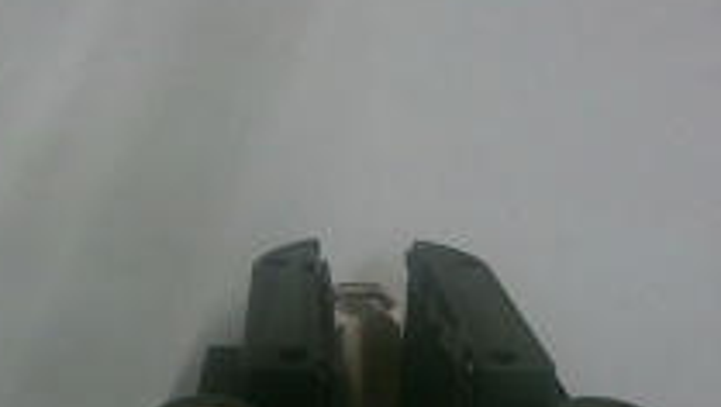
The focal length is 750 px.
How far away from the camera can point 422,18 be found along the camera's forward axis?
0.150 metres

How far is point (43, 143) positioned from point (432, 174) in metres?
0.067

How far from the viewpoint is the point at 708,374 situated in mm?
117

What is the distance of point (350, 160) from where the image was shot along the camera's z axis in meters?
0.130

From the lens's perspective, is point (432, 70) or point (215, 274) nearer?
point (215, 274)

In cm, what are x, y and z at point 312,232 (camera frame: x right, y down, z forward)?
(-0.8, 0.5, 12.2)

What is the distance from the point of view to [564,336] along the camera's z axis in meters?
0.118

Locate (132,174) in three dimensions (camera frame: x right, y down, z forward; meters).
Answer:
(-0.038, -0.005, 0.124)

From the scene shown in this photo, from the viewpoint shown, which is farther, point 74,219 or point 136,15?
point 136,15

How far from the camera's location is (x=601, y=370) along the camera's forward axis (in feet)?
0.379

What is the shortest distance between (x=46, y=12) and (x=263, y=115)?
47 millimetres

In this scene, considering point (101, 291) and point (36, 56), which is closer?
point (101, 291)

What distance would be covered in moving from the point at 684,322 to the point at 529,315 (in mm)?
25

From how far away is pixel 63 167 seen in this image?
0.123 m

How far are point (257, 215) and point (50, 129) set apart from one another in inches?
1.56

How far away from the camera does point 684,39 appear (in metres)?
0.154

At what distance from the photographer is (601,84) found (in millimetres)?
146

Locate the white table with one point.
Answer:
(681, 94)
